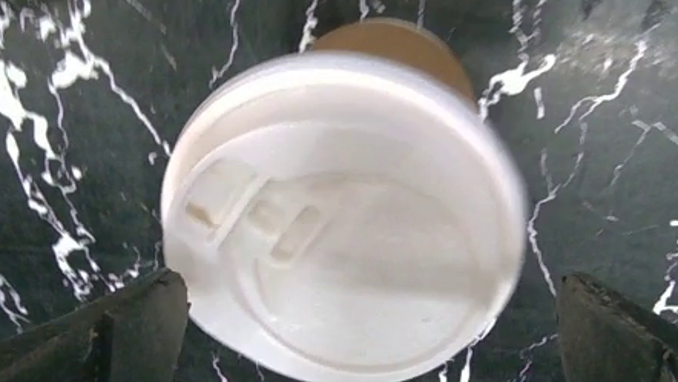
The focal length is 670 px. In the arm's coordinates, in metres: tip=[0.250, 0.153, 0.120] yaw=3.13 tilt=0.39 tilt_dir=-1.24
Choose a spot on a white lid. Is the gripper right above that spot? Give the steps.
White lid: pixel (344, 200)
Where the gripper would land: (367, 281)
Offset right in the picture ≈ -0.005 m
Offset up in the picture ≈ 0.021 m
Picture right, in the arm's axes = (cos(yaw), sin(yaw)) = (cos(3.13), sin(3.13)) = (-1.000, 0.012)
Picture up, in the arm's axes = (-sin(yaw), cos(yaw)) = (-0.012, -1.000)
Move = offset right · picture right + offset up · picture up = -0.005 · (-1.000, 0.012) + 0.021 · (-0.012, -1.000) = (0.005, -0.021) m
Target = tip + move = (0.250, 0.153) + (0.005, -0.021) = (0.255, 0.132) m
Distance to move = √(0.005² + (-0.021)²) = 0.022 m
Lined up (within 0.02 m)? 0.022 ≥ 0.02, so no
